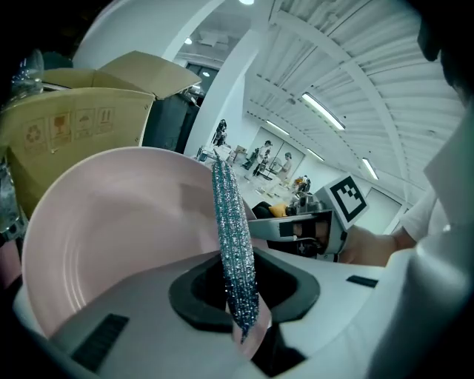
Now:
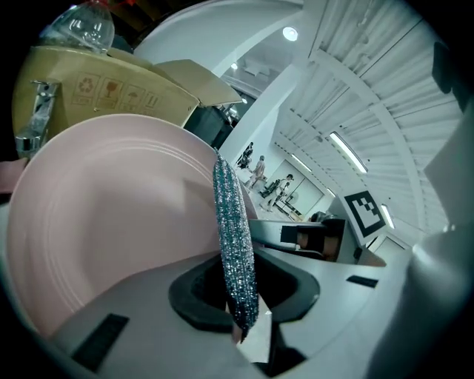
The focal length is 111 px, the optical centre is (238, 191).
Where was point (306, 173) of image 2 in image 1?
[284, 137]
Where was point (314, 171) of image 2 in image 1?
[292, 133]
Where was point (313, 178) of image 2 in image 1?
[292, 141]
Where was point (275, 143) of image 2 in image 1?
[248, 112]
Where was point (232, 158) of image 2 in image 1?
[206, 138]
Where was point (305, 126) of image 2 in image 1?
[275, 90]
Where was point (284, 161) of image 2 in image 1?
[260, 129]
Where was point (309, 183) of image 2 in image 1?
[288, 146]
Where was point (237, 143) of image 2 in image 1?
[208, 122]
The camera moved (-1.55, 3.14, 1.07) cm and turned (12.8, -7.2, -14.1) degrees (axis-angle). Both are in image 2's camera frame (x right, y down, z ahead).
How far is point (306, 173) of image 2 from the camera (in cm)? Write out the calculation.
Same point in image 1: (284, 137)
Lens distortion: too large to triangulate
Depth ≈ 444.6 cm
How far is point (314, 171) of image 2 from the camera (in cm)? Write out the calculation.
Same point in image 1: (292, 133)
Lens distortion: too large to triangulate
Depth ≈ 428.4 cm
